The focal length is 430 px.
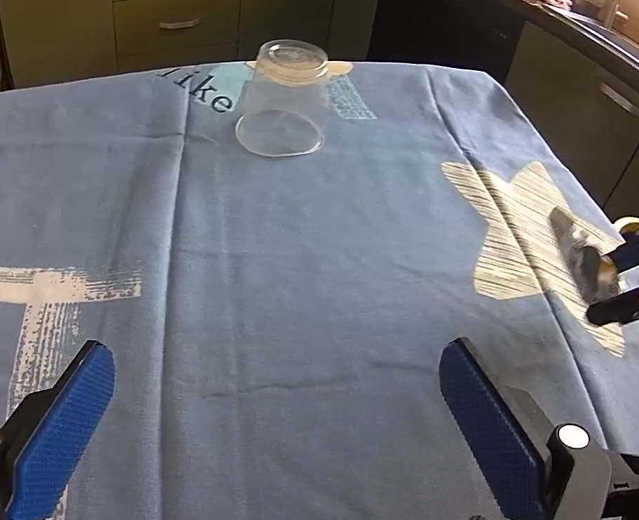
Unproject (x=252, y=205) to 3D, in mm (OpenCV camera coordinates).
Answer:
(-47, -38, 299)

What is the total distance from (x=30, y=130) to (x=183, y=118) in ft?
0.466

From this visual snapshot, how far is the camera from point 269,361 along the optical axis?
22.5cm

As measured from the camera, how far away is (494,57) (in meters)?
0.971

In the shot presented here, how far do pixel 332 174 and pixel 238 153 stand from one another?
0.255 feet

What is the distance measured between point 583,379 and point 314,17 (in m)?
1.628

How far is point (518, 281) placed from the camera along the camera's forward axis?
29.3 centimetres

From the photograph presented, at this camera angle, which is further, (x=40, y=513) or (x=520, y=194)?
(x=520, y=194)

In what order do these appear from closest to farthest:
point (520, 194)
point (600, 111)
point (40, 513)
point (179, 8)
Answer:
point (40, 513)
point (520, 194)
point (600, 111)
point (179, 8)

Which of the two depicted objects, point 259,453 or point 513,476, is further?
point 259,453

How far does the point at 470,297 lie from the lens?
10.93 inches

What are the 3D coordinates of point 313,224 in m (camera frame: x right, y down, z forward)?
(-0.004, -0.024, 0.297)

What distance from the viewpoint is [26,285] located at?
221 millimetres

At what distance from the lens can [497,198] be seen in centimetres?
35.7

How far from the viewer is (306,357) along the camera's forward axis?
9.06 inches

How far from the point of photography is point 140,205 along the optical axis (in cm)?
28.1

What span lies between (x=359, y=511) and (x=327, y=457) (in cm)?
3.2

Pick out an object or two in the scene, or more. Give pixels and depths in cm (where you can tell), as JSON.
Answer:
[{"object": "clear plastic cup", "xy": [286, 95]}, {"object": "wrapper", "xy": [580, 252]}, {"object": "tablecloth", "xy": [239, 226], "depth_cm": 28.5}]
